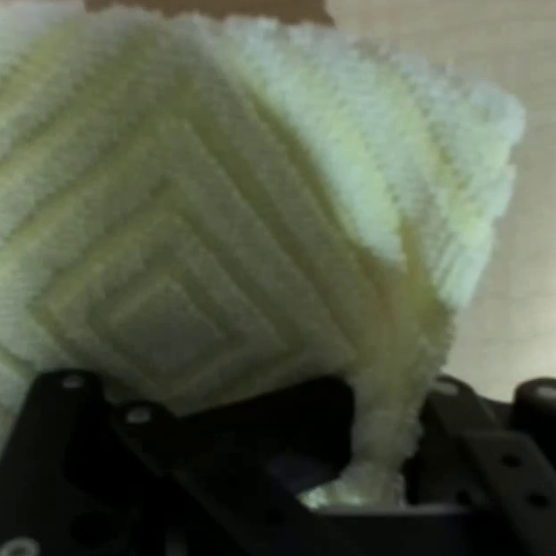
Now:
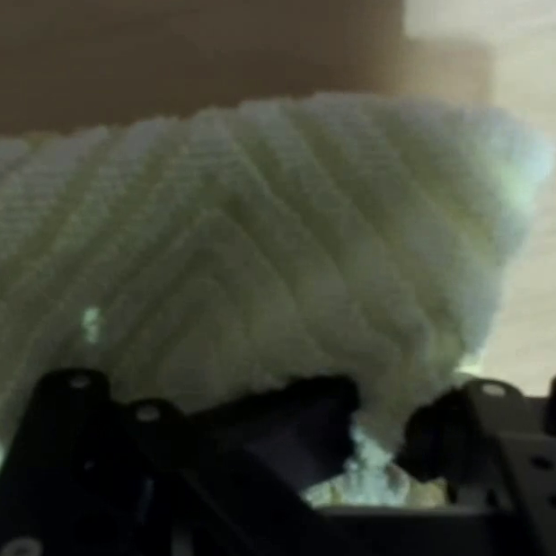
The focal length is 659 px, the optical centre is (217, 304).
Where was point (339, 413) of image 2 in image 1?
moved
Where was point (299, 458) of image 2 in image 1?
moved
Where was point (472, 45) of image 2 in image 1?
out of view
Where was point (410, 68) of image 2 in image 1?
out of view
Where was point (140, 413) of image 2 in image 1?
on the gripper
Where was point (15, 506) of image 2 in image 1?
on the gripper
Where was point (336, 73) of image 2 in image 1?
out of view
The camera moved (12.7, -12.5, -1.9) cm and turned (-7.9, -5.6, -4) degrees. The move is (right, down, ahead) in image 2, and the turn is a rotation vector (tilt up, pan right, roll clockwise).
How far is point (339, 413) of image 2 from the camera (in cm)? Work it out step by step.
Match in image 1: it moved, so can't triangulate
Estimated depth: about 13.5 cm
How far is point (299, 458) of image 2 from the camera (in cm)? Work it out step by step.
Match in image 1: it moved, so can't triangulate
Estimated depth: about 12.8 cm
